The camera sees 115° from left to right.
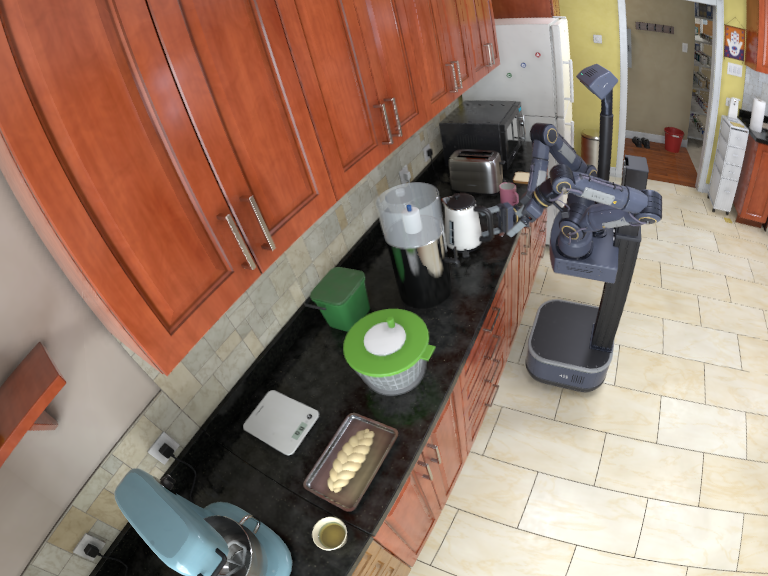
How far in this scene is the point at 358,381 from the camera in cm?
119.6

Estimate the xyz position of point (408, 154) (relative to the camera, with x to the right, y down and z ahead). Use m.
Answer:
(0.127, -0.692, 1.909)

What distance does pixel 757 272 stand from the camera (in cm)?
207.3

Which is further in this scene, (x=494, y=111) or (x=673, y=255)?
(x=673, y=255)

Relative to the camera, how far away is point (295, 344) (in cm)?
137.9

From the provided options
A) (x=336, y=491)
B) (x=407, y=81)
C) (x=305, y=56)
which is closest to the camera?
(x=305, y=56)

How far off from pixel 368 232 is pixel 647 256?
2304 mm

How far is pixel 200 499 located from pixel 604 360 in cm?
188.5

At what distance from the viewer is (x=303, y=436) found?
105.8 cm

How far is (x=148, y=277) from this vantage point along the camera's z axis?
0.566 meters

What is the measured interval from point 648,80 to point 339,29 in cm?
476.3

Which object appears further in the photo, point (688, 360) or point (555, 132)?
point (688, 360)

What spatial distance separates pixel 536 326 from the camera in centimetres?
201.3

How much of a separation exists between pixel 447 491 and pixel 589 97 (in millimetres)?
3642

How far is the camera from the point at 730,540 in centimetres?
100.0

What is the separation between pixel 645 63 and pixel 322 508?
5.383 metres

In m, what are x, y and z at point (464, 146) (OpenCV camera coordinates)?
(0.459, -0.807, 2.059)

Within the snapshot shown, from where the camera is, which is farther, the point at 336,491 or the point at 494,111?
the point at 494,111

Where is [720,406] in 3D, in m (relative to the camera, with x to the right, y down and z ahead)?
(1.919, 0.676, 1.521)

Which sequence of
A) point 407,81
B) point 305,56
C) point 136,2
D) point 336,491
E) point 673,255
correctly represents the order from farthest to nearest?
point 673,255, point 407,81, point 336,491, point 305,56, point 136,2

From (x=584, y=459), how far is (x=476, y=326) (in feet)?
3.499

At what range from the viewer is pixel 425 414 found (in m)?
1.056

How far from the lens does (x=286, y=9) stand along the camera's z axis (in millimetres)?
671
